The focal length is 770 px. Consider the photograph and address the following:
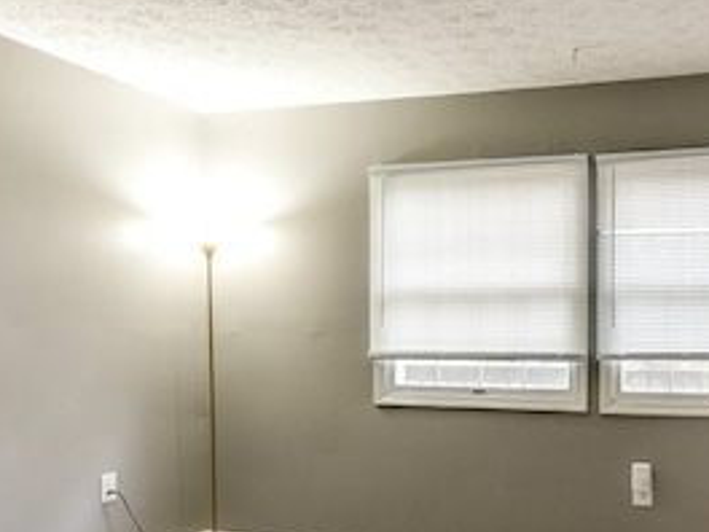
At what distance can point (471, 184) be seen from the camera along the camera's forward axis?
4.07 metres

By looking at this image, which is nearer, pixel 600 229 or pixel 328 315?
pixel 600 229

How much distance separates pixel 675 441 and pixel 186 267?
2.85 m

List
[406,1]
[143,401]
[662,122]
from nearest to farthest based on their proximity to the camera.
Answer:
[406,1] → [662,122] → [143,401]

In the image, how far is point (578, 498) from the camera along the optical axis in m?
3.68

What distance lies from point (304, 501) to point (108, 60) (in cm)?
243

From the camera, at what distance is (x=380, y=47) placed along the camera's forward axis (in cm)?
358

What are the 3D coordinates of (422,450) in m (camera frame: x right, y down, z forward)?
(0.37, 0.99, 4.11)

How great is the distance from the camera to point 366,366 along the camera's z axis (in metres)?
4.31

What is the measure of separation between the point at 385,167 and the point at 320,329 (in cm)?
96

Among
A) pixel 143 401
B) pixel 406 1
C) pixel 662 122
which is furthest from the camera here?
pixel 143 401

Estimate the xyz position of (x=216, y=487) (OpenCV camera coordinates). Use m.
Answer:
(-0.77, 1.31, 4.71)

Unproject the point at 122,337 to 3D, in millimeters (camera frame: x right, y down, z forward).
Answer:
(-1132, 384, 4295)

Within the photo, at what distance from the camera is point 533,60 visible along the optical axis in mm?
3607

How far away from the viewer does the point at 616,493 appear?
3.59 m

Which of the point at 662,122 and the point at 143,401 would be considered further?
the point at 143,401

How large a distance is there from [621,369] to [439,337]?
0.98 m

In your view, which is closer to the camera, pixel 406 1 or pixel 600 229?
pixel 406 1

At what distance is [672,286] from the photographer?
3.52 m

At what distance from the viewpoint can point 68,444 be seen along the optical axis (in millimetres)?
3998

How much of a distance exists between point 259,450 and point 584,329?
2025 millimetres

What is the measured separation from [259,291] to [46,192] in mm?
1169

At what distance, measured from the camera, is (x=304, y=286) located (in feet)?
14.8
